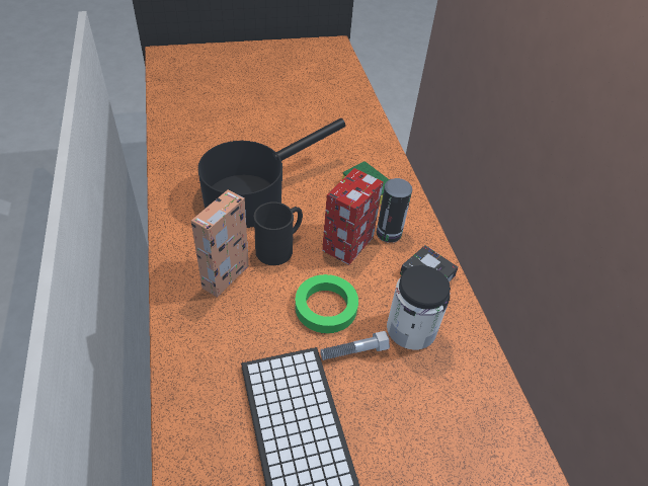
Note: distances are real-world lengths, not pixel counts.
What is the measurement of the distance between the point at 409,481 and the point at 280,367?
26.3 cm

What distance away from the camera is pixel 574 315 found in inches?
48.82

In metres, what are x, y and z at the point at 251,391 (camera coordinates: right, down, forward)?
(-0.115, 0.235, 0.890)

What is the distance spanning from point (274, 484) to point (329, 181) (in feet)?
2.212

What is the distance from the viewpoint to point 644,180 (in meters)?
0.994

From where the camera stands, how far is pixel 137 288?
1814mm

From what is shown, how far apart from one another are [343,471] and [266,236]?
0.426 meters

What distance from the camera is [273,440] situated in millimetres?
835

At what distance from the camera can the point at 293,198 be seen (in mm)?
1216

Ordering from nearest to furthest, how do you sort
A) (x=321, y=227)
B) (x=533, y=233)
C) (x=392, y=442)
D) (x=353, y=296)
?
(x=392, y=442) < (x=353, y=296) < (x=321, y=227) < (x=533, y=233)

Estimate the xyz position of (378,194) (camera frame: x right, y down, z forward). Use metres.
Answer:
(0.101, -0.090, 1.049)

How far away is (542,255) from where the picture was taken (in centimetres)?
133.5

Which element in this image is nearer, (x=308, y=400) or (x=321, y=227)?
(x=308, y=400)

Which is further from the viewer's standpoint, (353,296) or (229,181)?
(229,181)

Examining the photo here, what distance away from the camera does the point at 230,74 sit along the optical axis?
153.5 centimetres

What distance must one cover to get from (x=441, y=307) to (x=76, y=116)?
0.895 meters

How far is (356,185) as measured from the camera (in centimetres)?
102.7
